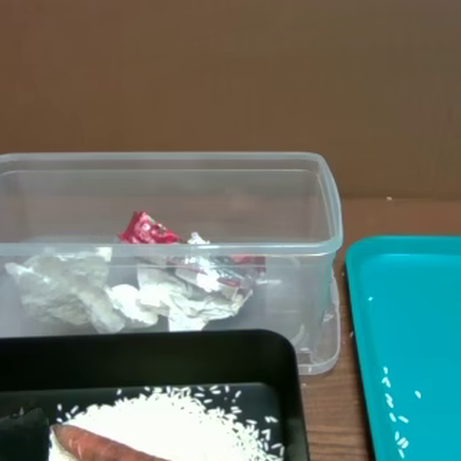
Left or right: where is the red crinkled wrapper at [145, 231] relative to the jaws?

left

Teleop check — nudging the hand 0.22 m forward, would it still be short of the red crinkled wrapper at [145, 231]? Reply YES or NO.

YES

